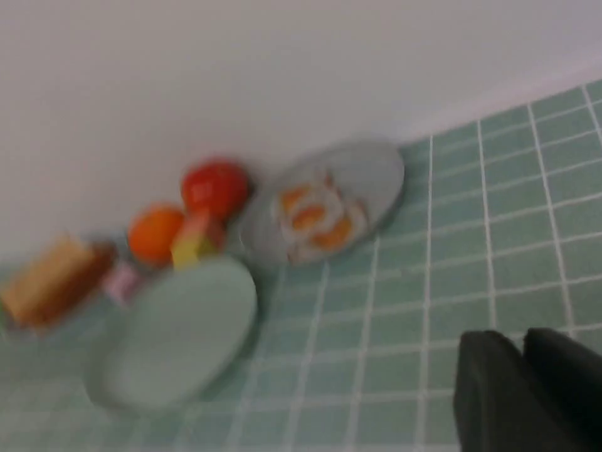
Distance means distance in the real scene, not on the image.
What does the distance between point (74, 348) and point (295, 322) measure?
0.265 metres

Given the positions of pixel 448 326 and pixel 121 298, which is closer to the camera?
pixel 448 326

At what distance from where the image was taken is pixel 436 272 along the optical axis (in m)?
0.462

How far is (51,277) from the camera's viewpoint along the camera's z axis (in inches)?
25.67

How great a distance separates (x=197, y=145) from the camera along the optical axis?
2.248 feet

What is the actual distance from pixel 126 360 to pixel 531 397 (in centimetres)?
50.7

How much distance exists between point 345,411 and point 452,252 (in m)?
0.157

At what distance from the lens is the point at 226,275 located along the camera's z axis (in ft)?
1.844

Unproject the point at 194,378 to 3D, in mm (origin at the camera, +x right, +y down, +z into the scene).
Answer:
(-92, 131, 485)

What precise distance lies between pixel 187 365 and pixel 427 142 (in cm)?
32.5

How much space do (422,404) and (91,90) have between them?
49.7 cm

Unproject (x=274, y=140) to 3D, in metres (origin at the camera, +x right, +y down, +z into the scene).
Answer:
(-0.031, -0.100, 0.667)

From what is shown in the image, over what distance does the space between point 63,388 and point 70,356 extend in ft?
0.141

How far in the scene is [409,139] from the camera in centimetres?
61.2

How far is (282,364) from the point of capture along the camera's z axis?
0.461m

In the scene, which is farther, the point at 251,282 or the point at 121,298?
the point at 121,298

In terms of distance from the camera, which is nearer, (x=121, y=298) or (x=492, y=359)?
(x=492, y=359)

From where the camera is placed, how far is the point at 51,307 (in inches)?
25.59

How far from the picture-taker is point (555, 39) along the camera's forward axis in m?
0.546

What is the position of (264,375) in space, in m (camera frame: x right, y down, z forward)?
(-0.030, 0.121, 0.460)

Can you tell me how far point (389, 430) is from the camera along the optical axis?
0.381 m

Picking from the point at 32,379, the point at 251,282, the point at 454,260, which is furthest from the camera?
the point at 32,379

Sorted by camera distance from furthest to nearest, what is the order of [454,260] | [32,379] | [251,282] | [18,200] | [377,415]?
[18,200] > [32,379] > [251,282] > [454,260] > [377,415]
